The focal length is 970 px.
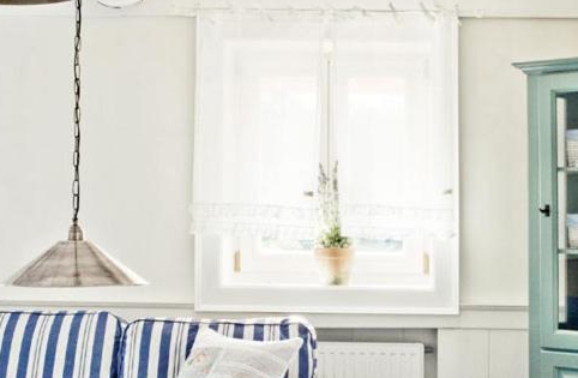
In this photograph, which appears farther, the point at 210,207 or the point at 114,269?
the point at 210,207

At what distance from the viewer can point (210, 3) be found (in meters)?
4.28

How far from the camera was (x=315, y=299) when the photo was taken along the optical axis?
4155mm

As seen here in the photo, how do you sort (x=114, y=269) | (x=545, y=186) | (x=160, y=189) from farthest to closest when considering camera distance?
1. (x=160, y=189)
2. (x=545, y=186)
3. (x=114, y=269)

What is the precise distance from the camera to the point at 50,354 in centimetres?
376

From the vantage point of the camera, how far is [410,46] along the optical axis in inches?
165

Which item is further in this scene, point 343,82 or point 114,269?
point 343,82

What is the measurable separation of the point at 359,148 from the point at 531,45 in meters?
0.87

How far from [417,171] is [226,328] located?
1056mm

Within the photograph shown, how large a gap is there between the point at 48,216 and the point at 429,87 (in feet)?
5.80

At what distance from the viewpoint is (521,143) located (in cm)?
412

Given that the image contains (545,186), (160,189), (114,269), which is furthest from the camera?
(160,189)

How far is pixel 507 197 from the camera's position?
412cm

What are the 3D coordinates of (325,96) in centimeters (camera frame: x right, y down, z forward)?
(16, -40, 420)

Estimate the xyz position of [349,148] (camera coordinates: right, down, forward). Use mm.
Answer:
(265, -177, 4213)

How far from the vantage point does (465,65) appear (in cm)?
416

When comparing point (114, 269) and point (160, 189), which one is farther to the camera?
point (160, 189)

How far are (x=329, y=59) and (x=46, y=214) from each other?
142 cm

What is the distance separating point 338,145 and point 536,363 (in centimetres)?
126

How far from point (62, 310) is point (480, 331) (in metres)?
1.81

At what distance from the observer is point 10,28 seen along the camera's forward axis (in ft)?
14.5

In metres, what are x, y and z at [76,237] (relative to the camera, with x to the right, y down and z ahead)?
(-0.56, 0.13, 2.61)

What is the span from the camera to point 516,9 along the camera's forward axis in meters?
4.12
